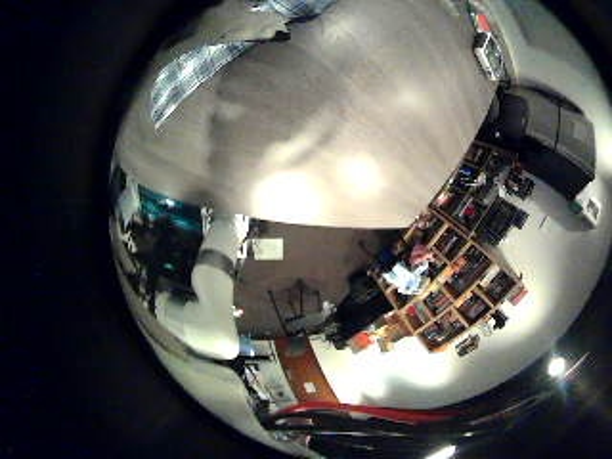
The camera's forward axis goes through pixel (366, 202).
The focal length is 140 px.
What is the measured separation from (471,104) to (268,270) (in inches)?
79.35

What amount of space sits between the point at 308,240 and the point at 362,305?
1.72m

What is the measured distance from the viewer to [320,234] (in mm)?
1363

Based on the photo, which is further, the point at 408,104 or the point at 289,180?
the point at 408,104

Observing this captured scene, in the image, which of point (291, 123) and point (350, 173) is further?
point (350, 173)

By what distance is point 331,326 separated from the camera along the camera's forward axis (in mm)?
2082

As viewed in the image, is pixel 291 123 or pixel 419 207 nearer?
pixel 291 123

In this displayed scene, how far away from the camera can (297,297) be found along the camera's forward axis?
1747 millimetres

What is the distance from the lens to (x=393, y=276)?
48.20 inches

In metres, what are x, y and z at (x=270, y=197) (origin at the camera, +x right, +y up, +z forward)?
(-0.187, 0.008, 0.246)

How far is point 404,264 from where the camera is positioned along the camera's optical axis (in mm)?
1258

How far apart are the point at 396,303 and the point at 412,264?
1143 mm

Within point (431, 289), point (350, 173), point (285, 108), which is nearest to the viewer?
point (285, 108)

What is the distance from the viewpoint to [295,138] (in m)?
0.22

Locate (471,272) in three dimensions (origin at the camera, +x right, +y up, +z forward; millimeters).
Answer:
(1328, -896, 1454)

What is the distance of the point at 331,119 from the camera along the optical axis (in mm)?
228

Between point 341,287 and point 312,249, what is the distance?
1.16m

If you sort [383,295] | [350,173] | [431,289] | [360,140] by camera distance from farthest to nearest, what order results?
[383,295]
[431,289]
[350,173]
[360,140]

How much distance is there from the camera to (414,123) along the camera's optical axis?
310 mm

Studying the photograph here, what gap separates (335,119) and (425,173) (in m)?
0.31

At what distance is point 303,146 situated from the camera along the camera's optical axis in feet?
0.76

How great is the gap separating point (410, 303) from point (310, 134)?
218.4cm

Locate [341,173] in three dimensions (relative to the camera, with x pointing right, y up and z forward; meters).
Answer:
(-0.054, 0.061, 0.294)
